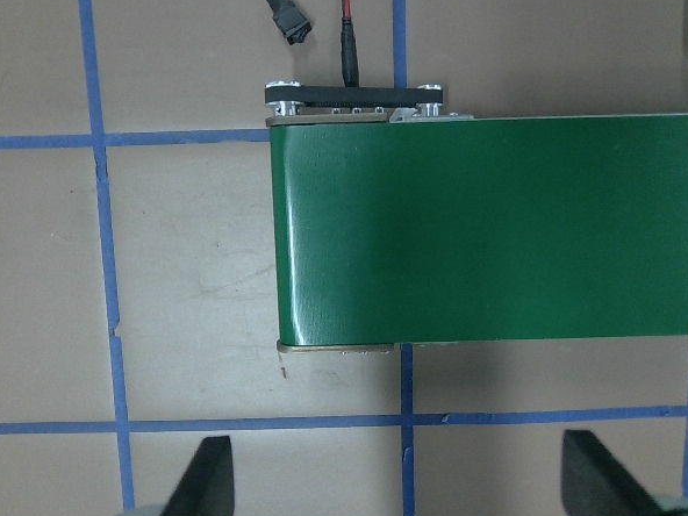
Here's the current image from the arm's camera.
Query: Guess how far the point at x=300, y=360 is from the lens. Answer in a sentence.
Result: The estimated depth of the point at x=300, y=360 from the camera is 0.449 m.
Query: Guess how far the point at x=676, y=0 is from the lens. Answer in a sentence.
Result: The estimated depth of the point at x=676, y=0 from the camera is 0.403 m.
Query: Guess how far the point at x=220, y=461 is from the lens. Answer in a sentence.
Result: The estimated depth of the point at x=220, y=461 from the camera is 0.134 m.
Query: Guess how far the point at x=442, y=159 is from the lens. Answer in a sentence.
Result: The estimated depth of the point at x=442, y=159 from the camera is 0.353 m.
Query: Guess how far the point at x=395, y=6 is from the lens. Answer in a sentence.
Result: The estimated depth of the point at x=395, y=6 from the camera is 0.407 m.
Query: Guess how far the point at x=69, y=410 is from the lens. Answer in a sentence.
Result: The estimated depth of the point at x=69, y=410 from the camera is 0.458 m.
